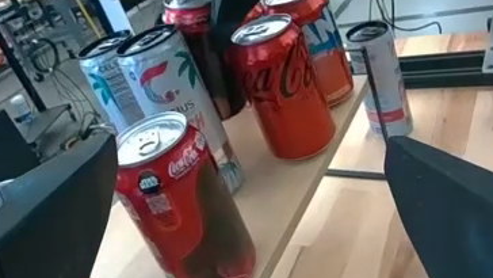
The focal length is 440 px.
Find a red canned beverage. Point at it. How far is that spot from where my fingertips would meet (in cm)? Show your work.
Where the fingertips would meet: pixel (253, 154), depth ≈ 11.0 cm
Red canned beverage: pixel (174, 195), depth ≈ 25.5 cm
Forward = object depth − fingertip depth = 25.5 − 11.0 = 14.5 cm
Right of the fingertips ≈ -3.2 cm
Down from the fingertips ≈ 5.0 cm
Distance = √(forward² + right² + down²) = √(14.5² + (-3.2)² + 5.0²) = 15.7 cm
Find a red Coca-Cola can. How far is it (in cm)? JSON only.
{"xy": [272, 65], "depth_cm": 35.6}
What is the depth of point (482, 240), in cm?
7.4
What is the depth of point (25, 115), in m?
3.488
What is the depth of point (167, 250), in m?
0.269
